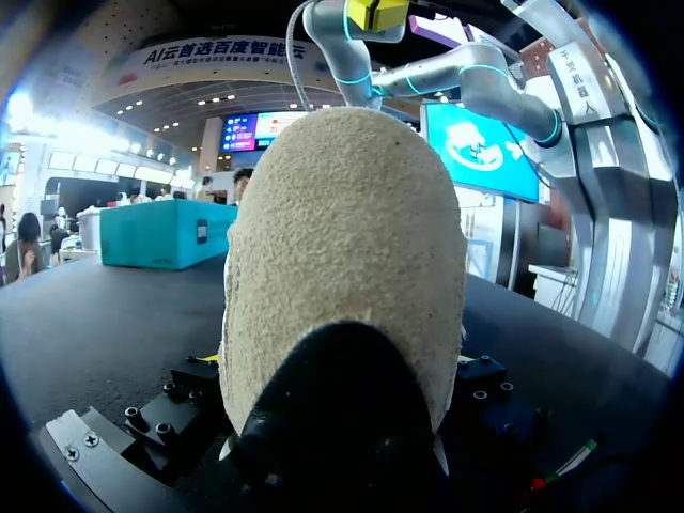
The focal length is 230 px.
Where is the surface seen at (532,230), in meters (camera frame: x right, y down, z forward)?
(1.715, -0.280, 1.461)

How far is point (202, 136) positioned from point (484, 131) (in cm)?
790.2

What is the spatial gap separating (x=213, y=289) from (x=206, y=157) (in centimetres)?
776.7

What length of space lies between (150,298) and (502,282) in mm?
2286

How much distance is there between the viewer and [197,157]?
5.802 m

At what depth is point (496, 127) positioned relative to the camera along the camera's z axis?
1.244m

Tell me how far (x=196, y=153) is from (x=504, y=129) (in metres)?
8.000

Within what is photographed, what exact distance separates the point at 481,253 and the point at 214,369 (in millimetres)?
2989

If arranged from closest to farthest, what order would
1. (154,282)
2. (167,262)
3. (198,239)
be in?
(154,282), (167,262), (198,239)

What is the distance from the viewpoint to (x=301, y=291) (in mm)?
55

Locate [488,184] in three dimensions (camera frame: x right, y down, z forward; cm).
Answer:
(109.2, -56.8, 133.3)

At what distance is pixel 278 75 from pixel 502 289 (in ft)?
27.555

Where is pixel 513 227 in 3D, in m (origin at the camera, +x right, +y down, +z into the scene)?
(1.534, -0.306, 1.560)

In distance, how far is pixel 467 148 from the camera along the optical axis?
1321 mm

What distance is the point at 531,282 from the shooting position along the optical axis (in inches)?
60.57

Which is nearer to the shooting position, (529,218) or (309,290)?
(309,290)

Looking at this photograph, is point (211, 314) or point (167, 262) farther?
point (167, 262)

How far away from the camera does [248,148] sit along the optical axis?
257.47 inches

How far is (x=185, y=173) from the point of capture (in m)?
5.644

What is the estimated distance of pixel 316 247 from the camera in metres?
0.056

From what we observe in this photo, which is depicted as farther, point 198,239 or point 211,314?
point 198,239

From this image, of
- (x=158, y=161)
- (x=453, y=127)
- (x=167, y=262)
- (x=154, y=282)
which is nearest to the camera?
(x=154, y=282)

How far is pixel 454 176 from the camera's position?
1364 mm
